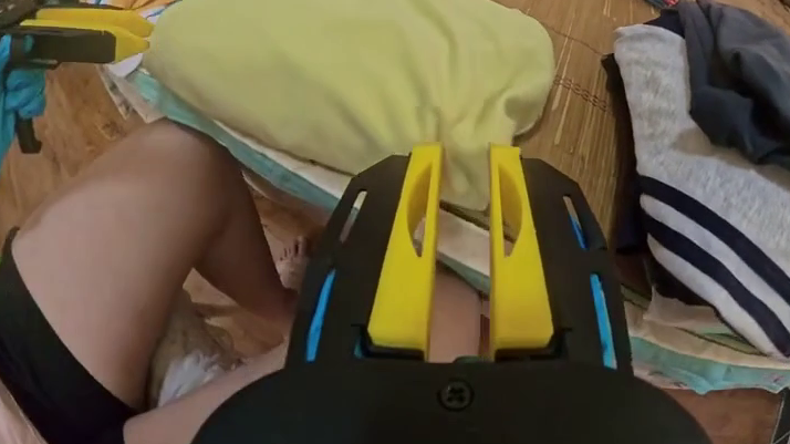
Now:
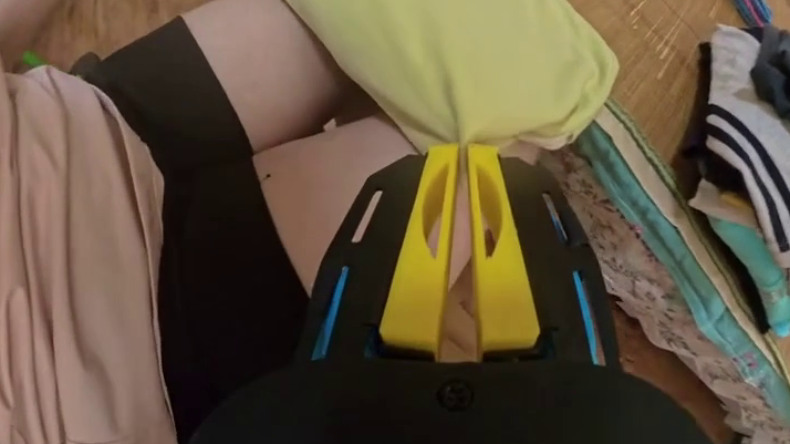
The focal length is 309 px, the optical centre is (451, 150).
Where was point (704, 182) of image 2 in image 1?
[656, 293]
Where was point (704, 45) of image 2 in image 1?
[608, 61]
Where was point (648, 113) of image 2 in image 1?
hidden
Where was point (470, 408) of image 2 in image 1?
on the gripper
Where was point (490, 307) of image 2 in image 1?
moved
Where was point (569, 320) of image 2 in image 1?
on the gripper
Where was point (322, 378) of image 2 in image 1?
on the gripper
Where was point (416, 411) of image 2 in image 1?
on the gripper
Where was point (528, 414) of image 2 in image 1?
on the gripper
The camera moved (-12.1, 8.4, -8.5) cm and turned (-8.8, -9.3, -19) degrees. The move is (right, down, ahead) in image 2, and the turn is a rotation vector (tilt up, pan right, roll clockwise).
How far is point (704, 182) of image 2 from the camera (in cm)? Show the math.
In image 1: (656, 293)
Lens distortion: too large to triangulate
Depth ≈ 25.3 cm
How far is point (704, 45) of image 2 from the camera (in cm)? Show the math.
In image 1: (608, 61)
Lens distortion: too large to triangulate
Depth ≈ 37.6 cm
